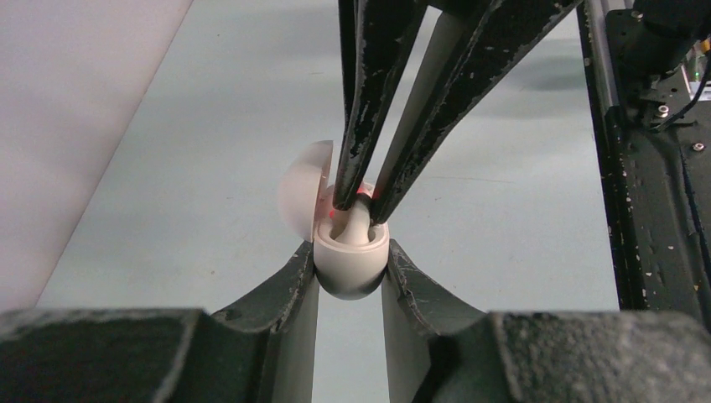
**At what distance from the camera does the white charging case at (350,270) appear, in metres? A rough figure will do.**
0.11 metres

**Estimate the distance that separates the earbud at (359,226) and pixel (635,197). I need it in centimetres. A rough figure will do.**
42 centimetres

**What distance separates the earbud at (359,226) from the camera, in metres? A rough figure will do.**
0.11 metres

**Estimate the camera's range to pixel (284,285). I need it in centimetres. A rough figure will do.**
9 centimetres

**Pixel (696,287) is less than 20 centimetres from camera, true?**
no

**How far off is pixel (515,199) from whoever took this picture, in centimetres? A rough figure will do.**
42 centimetres

